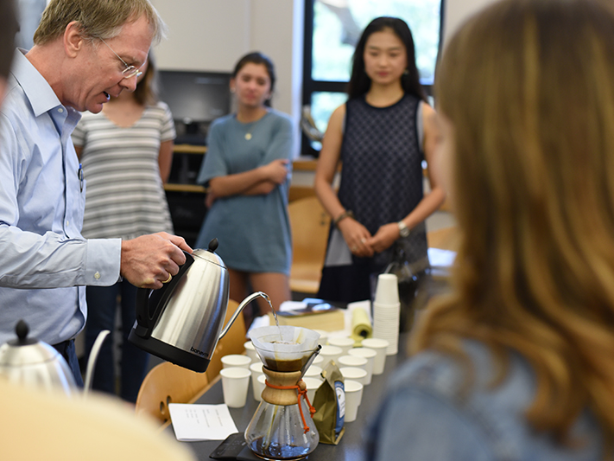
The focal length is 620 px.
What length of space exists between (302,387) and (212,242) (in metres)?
0.36

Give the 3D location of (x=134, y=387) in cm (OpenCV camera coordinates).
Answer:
(-75, 68, 267)

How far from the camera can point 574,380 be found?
21.3 inches

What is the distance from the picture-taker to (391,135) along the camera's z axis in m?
2.46

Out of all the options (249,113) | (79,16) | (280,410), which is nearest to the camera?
(280,410)

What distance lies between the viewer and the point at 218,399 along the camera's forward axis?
4.82 feet

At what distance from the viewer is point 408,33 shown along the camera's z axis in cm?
247

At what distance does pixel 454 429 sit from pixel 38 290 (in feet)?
3.85

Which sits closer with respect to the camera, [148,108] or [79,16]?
[79,16]

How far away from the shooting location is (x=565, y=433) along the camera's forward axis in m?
0.52

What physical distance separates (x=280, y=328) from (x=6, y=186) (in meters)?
0.64

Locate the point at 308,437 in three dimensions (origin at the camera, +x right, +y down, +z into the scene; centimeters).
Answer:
(0, 39, 117)

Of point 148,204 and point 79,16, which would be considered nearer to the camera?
point 79,16

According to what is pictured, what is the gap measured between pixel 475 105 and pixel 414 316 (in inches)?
58.5

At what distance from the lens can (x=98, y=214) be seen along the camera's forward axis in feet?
8.33

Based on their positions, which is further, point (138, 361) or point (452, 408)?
point (138, 361)

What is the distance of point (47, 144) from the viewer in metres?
1.45

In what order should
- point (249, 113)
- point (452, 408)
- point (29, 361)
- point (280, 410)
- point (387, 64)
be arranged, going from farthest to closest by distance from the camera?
point (249, 113) > point (387, 64) > point (280, 410) > point (29, 361) > point (452, 408)

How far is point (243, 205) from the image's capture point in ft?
9.36

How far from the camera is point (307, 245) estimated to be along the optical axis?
391 centimetres

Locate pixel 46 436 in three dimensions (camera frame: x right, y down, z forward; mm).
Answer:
(-161, 127, 384)

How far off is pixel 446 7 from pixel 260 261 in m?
2.38

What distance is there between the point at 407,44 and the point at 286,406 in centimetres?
175
